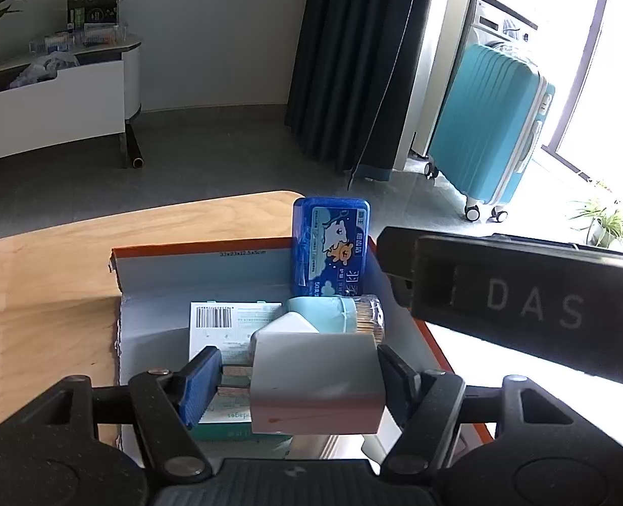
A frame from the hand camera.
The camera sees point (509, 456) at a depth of 56 millimeters.
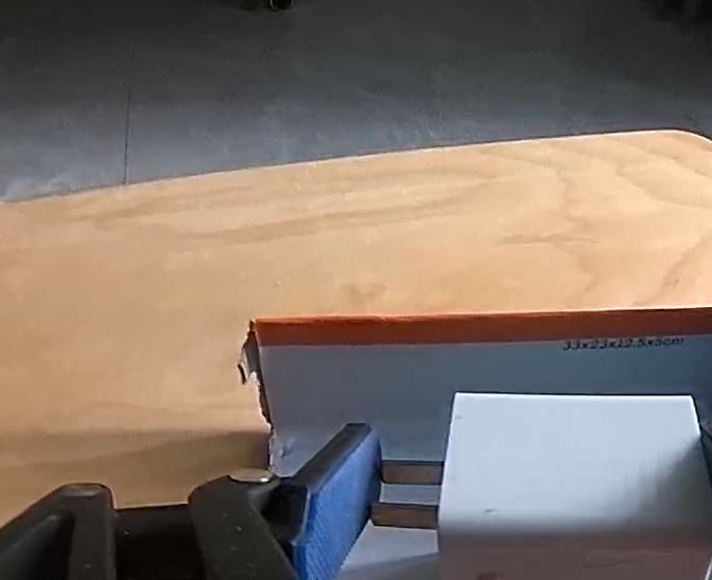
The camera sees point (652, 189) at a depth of 319 millimeters.
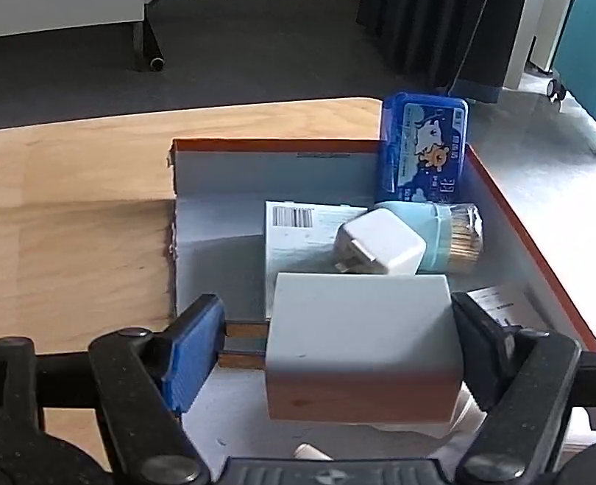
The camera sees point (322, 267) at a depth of 313 millimeters.
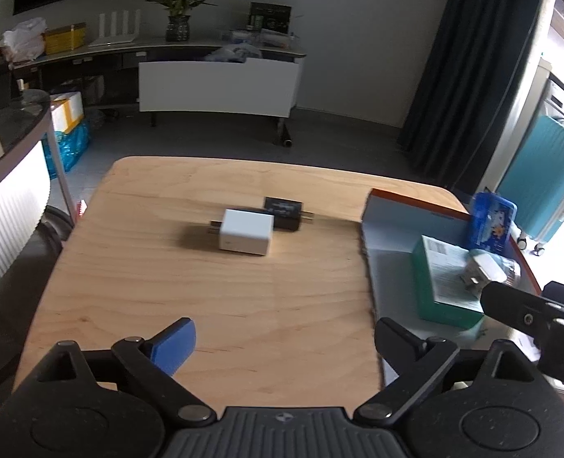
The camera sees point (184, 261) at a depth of 285 millimeters.
